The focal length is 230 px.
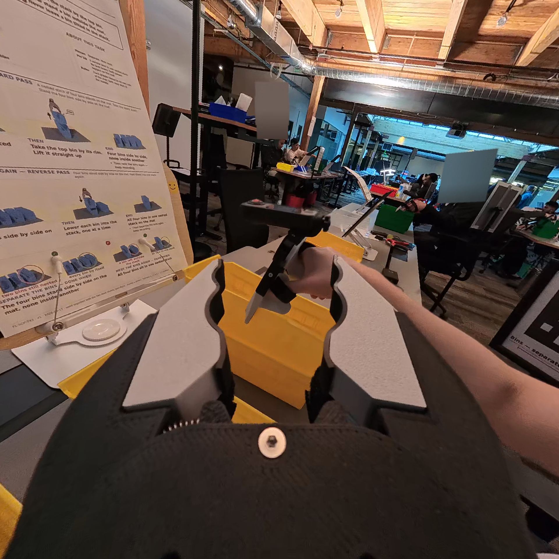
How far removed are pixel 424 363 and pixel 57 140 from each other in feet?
1.519

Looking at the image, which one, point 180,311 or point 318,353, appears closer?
point 180,311

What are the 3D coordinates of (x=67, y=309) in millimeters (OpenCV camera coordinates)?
(-294, 42, 325)

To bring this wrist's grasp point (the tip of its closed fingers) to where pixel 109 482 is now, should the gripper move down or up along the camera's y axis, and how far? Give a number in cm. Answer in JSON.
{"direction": "down", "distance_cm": 5.3}

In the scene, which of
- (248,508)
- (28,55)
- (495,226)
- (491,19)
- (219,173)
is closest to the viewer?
(248,508)

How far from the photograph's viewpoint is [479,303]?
2797 millimetres

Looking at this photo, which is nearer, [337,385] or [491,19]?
[337,385]

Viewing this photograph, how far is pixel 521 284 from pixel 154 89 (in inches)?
266.53

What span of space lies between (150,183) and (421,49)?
264.70 inches

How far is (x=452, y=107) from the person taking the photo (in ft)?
16.244

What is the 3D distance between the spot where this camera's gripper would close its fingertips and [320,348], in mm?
238

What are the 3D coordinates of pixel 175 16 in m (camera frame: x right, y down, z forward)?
(-1.796, -4.526, 4.035)

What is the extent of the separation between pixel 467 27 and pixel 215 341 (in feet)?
21.384

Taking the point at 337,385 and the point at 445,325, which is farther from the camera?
the point at 445,325

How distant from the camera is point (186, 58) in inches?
175.50

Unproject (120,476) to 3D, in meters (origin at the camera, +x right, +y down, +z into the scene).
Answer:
(-0.031, 0.038, 0.046)

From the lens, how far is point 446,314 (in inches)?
94.96

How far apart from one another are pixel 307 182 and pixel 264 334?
16.131 ft

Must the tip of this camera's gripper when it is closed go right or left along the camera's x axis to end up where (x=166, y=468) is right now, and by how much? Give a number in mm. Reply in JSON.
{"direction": "left", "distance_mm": 22}

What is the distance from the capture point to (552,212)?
11.722ft

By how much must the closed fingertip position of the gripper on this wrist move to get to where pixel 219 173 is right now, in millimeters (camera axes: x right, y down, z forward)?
(-262, -451, 873)

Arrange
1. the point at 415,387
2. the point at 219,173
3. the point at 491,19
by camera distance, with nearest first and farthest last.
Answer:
the point at 415,387 < the point at 219,173 < the point at 491,19

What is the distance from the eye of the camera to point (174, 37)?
13.617ft

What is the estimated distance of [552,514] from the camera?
48.1 cm

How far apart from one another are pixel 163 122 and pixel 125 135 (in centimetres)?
272.4

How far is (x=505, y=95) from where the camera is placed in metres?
4.213

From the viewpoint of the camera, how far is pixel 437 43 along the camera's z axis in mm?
4474
